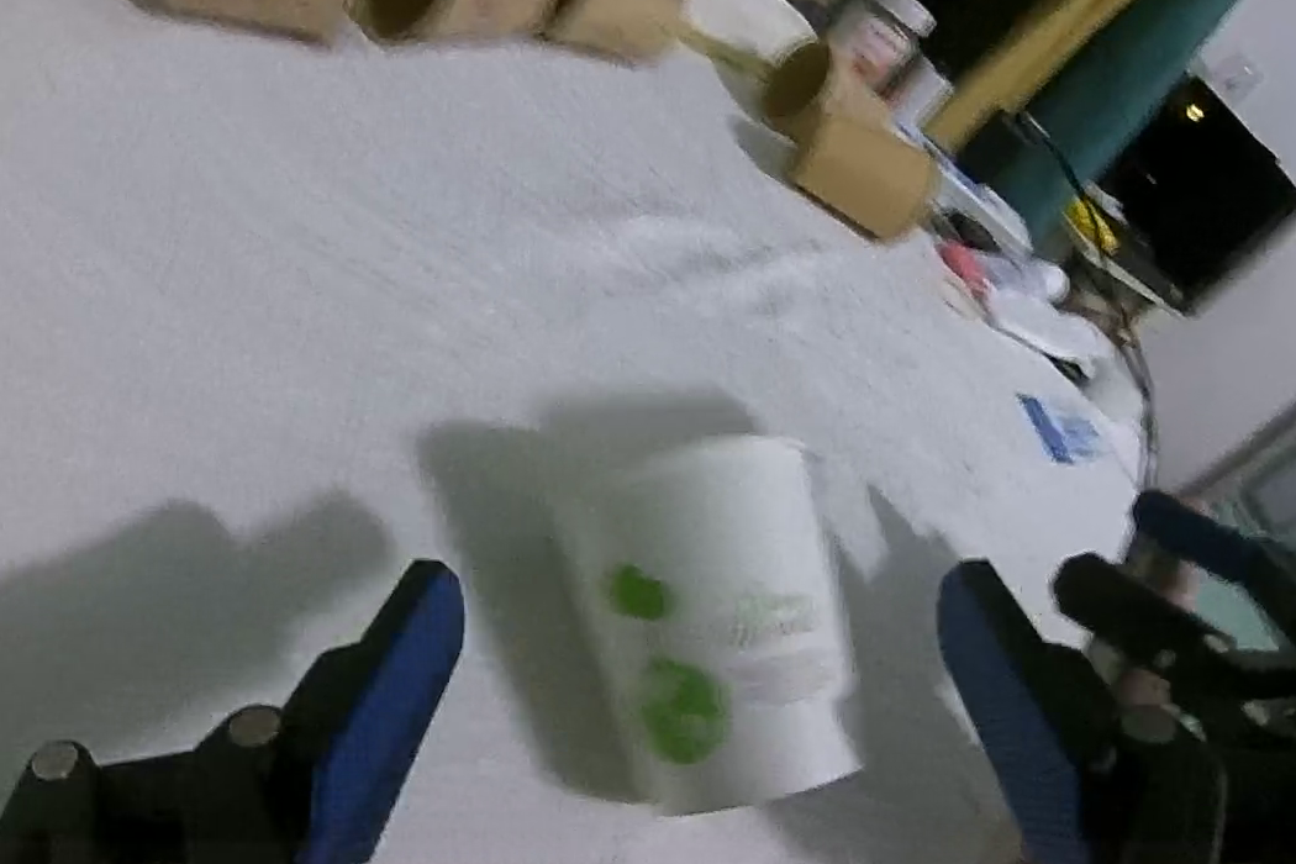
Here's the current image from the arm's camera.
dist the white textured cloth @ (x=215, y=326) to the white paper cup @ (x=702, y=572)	15.4cm
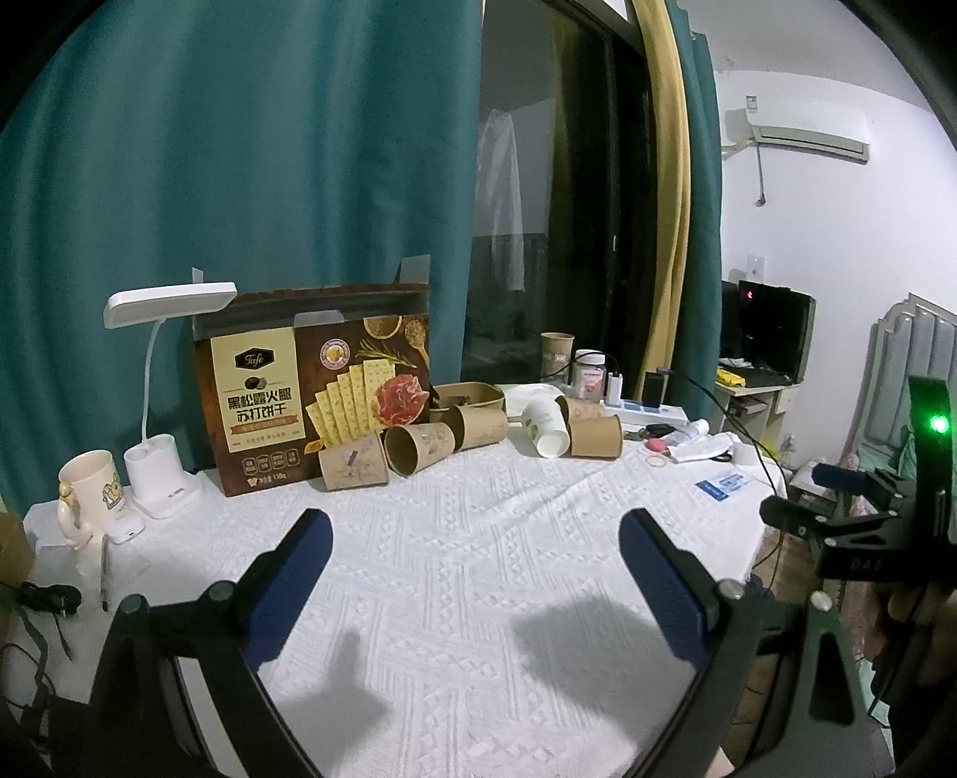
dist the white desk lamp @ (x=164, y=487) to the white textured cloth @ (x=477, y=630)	45.1cm
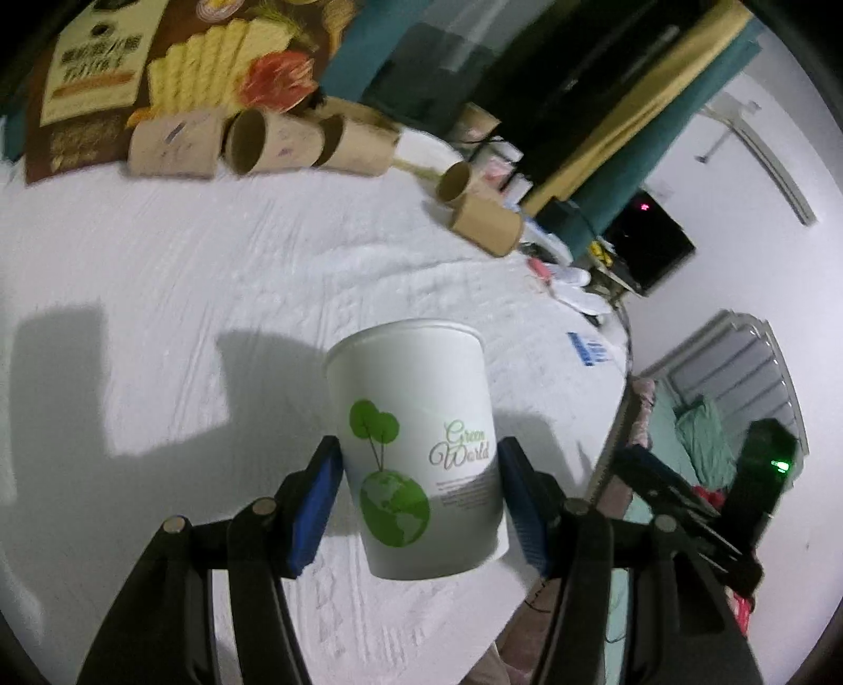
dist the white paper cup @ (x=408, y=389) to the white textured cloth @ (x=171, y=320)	15.5cm
